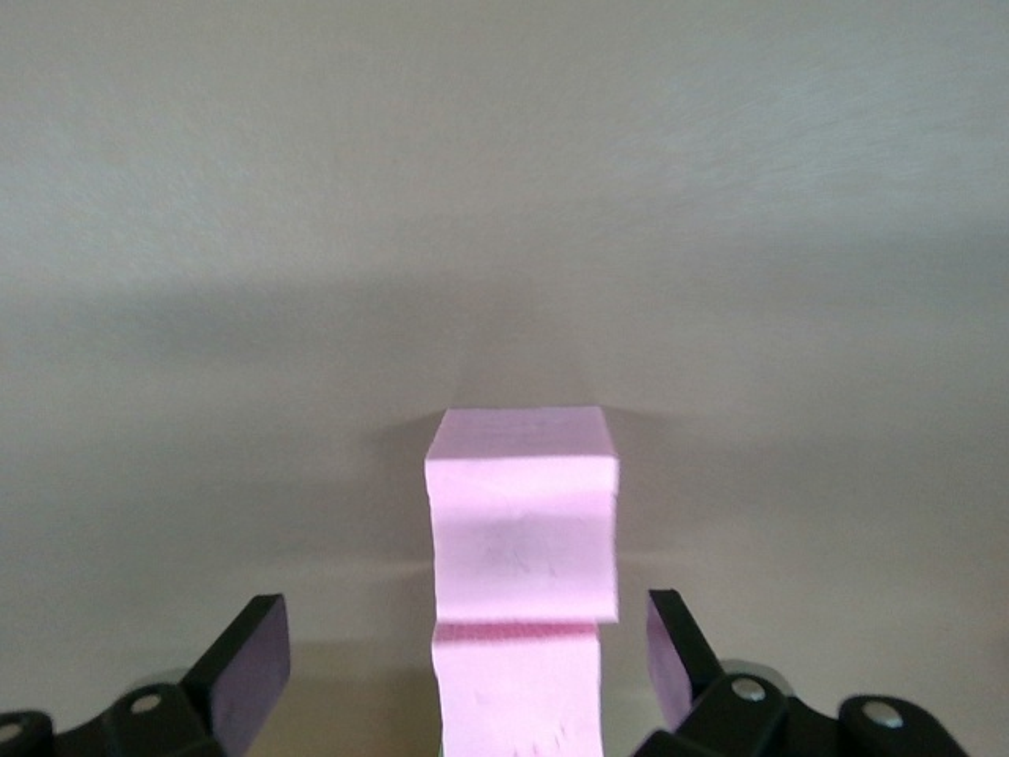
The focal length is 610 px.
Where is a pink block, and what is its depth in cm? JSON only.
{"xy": [516, 685], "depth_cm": 22.0}
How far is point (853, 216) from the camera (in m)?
0.235
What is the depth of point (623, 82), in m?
0.227
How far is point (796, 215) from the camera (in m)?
0.235
